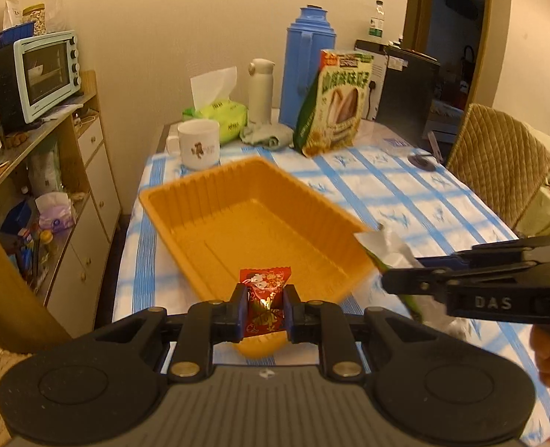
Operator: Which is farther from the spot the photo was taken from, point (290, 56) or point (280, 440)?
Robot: Point (290, 56)
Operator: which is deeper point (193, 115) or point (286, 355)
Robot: Point (193, 115)
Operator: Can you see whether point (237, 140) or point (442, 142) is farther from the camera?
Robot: Point (442, 142)
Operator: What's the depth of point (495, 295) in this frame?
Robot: 11.2 centimeters
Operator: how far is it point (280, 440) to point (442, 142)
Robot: 408.3 centimeters
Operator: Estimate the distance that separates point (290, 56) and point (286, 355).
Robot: 65.3 centimeters
